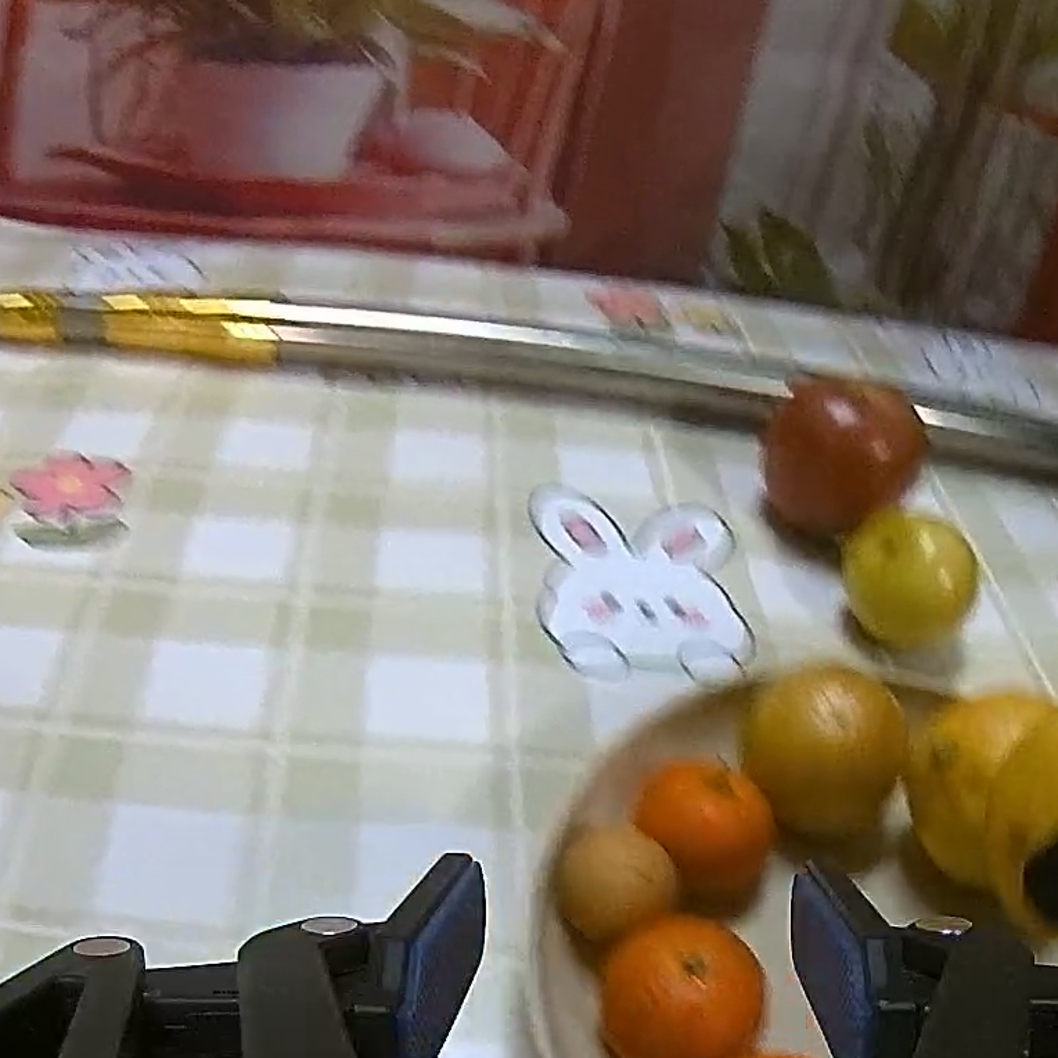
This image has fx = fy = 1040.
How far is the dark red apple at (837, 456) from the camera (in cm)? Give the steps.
Actual size ≈ 6.2 cm
Endpoints: (763, 456), (924, 456)
Size in pixels = 924 - 763 = 161 px
Depth = focal length × actual size / size in pixels = 1040 × 6.2 / 161 = 40.0 cm
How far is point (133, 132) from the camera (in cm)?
59.2
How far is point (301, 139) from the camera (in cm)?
62.9
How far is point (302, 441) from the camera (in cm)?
38.0
